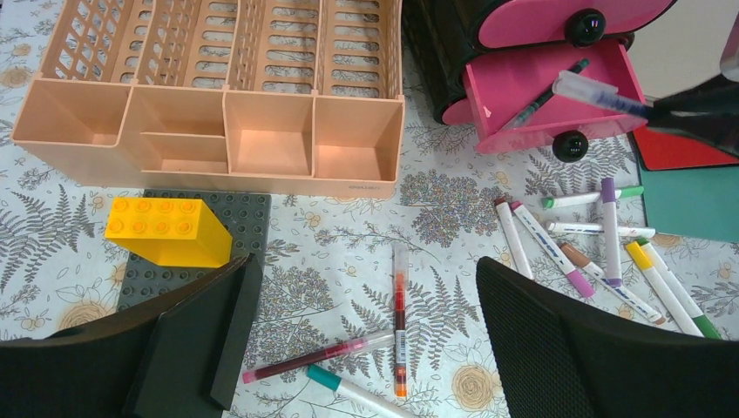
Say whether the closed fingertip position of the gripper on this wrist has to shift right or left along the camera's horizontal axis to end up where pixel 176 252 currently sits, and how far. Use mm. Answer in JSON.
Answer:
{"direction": "left", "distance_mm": 159}

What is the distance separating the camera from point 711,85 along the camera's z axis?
0.20 m

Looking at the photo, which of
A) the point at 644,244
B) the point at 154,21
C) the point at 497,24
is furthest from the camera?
the point at 644,244

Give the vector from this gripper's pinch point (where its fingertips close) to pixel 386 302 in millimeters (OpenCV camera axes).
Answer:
(17, 70, 221)

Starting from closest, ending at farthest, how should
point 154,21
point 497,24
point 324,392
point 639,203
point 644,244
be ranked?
point 497,24 < point 324,392 < point 154,21 < point 644,244 < point 639,203

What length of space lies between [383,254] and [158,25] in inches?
12.86

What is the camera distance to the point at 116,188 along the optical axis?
38.5cm

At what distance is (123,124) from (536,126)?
356 mm

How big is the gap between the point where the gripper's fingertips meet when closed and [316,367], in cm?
22.9

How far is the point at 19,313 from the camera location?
0.34 meters

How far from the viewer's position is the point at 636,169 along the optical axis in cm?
45.0

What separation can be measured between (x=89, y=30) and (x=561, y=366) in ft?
1.77

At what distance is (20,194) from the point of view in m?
0.38

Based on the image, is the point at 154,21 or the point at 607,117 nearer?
the point at 607,117

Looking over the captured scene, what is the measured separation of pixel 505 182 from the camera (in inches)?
16.85

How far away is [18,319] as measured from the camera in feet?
1.10

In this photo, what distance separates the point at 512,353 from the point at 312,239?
0.970 feet

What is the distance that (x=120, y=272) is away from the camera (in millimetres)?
358

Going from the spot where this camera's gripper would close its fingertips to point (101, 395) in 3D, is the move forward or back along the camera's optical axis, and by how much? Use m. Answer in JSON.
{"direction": "back", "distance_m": 0.086}

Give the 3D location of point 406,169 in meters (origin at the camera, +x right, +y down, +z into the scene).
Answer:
(0.040, -0.049, 0.422)

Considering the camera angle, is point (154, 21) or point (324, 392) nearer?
point (324, 392)

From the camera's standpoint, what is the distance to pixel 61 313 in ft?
1.12

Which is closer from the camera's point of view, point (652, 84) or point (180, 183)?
point (180, 183)

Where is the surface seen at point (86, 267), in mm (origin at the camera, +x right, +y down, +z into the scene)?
(-274, 53, 357)

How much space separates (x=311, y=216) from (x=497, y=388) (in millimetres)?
248

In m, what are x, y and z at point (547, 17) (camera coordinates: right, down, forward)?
(0.145, -0.161, 0.305)

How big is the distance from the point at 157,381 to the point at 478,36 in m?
0.32
